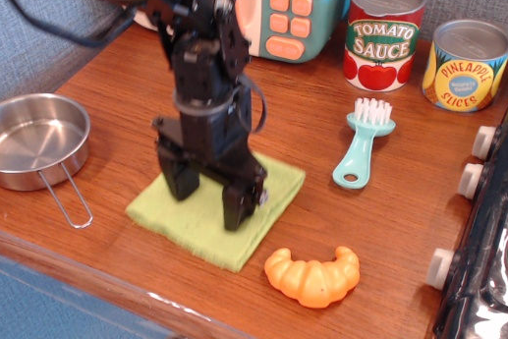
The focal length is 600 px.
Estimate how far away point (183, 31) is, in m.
0.340
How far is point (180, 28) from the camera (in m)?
0.335
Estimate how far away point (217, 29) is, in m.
0.334
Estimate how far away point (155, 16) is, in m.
0.319
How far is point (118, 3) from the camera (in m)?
0.310
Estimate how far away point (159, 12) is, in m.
0.310
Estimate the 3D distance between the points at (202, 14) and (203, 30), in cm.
1.8
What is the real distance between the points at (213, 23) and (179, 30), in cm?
2.4
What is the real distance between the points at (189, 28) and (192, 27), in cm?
0.6
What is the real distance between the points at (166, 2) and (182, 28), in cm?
4.2
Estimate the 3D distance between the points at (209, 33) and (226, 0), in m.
0.021
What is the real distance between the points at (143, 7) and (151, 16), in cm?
1.4
